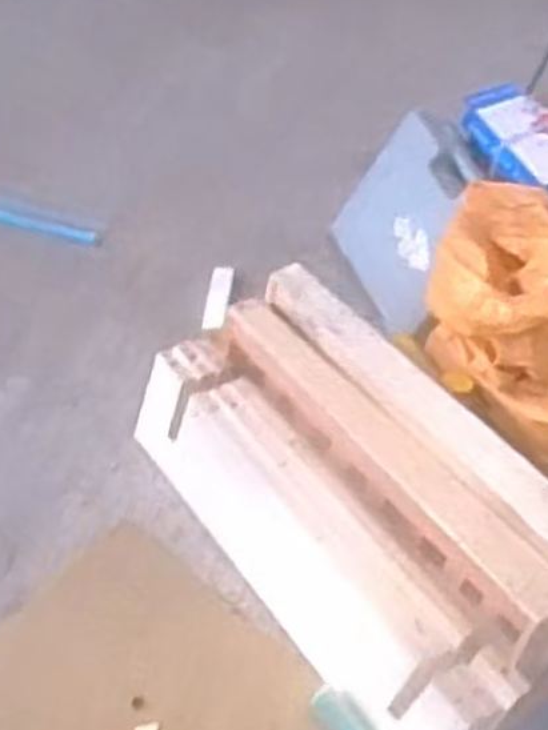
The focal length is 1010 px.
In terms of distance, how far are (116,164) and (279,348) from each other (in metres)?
0.757

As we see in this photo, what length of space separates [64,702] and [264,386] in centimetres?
56.8

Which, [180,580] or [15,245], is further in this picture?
[15,245]

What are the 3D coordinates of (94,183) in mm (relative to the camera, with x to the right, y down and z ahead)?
(-371, -373, 2133)

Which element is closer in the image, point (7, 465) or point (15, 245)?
point (7, 465)

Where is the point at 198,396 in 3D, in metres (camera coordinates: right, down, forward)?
(-0.122, 0.051, 1.632)

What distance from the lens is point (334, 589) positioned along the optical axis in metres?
1.521

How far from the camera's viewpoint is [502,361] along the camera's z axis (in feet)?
4.801

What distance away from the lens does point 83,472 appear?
1707mm

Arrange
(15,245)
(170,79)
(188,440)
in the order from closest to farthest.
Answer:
1. (188,440)
2. (15,245)
3. (170,79)

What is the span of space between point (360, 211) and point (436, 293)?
0.449m

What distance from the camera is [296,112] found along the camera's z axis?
2.276 metres

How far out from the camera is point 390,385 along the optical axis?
1.528 m

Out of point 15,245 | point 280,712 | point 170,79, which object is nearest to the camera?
point 280,712

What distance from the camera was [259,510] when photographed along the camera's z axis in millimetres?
1598

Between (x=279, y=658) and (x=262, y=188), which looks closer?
(x=279, y=658)

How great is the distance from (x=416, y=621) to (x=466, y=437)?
0.905 feet

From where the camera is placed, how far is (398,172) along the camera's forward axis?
1.940 m

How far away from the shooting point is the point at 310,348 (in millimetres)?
1587

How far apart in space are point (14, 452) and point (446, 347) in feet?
2.429

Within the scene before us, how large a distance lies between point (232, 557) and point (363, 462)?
0.917 feet

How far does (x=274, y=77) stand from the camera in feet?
7.679

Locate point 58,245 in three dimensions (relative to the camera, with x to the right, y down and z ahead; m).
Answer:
(-0.425, -0.233, 2.029)
